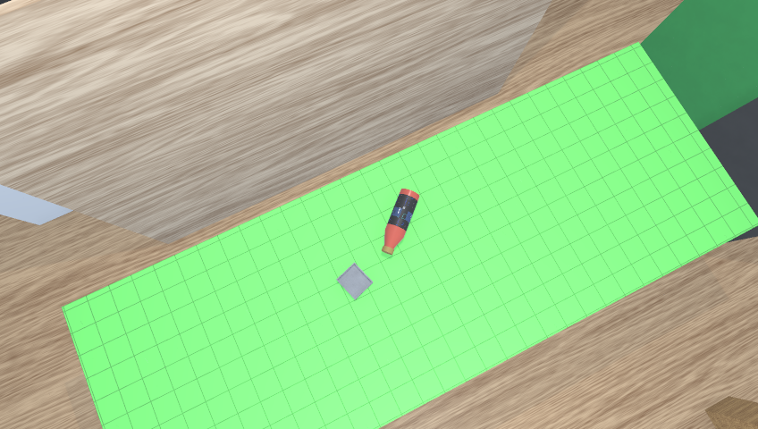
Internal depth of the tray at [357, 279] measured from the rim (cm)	0.9
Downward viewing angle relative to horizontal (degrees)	77
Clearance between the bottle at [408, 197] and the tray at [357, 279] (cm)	6.9
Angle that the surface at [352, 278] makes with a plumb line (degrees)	90
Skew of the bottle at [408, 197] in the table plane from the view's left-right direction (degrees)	69
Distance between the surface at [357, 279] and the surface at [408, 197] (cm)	23.9
